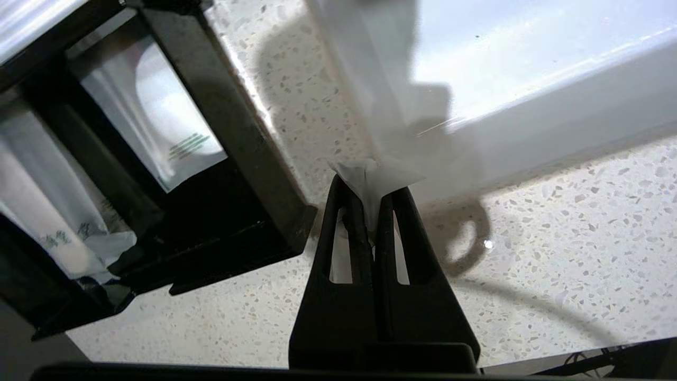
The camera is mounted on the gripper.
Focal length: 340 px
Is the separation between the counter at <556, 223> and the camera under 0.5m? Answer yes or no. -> yes
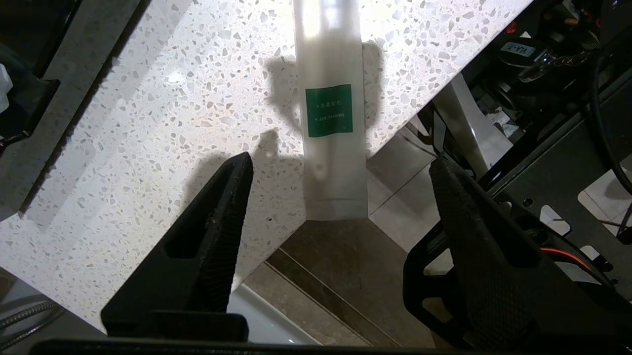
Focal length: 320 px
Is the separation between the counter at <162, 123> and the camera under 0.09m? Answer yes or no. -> no
